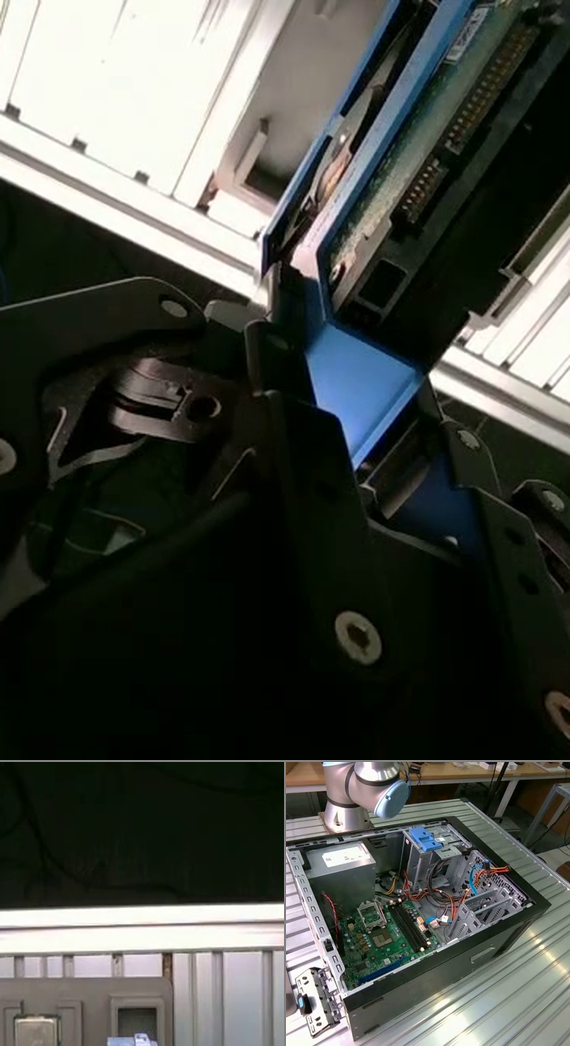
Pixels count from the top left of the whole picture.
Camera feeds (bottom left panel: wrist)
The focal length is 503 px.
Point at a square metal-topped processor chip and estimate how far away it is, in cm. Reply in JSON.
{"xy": [37, 1036], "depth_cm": 38.8}
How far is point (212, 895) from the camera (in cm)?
123.3
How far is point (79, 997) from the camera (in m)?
0.395
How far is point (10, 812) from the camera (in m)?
1.233
